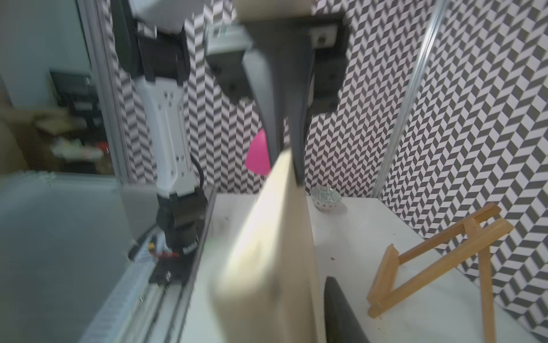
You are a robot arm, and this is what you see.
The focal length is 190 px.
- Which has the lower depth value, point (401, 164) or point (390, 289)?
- point (390, 289)
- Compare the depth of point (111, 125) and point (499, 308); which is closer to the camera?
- point (499, 308)
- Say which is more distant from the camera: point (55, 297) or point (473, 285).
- point (473, 285)
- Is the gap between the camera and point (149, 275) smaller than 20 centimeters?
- no
